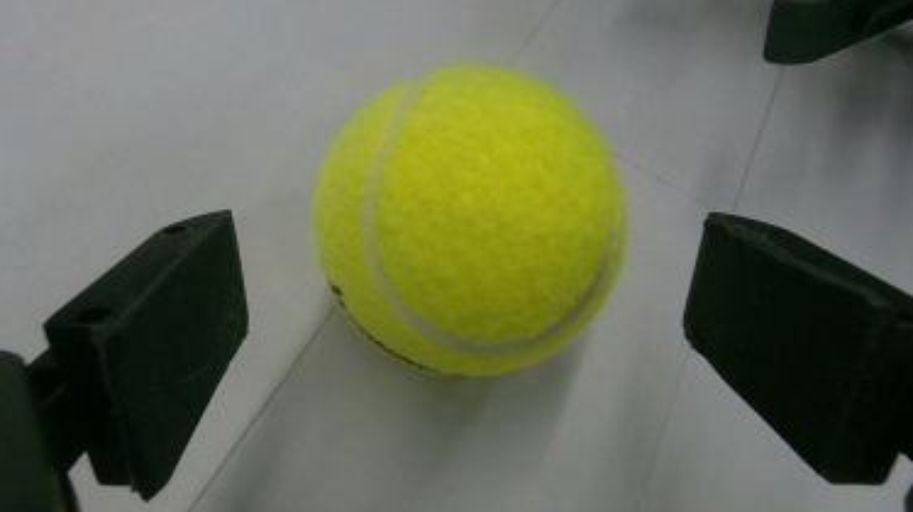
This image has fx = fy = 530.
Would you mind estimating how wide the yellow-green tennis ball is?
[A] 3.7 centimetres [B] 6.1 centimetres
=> B
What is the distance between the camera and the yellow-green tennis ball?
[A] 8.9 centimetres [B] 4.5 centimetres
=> A
